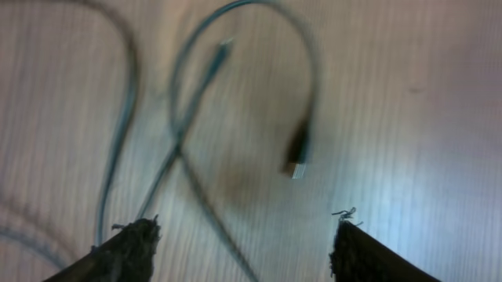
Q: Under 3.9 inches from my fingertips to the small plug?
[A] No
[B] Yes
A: A
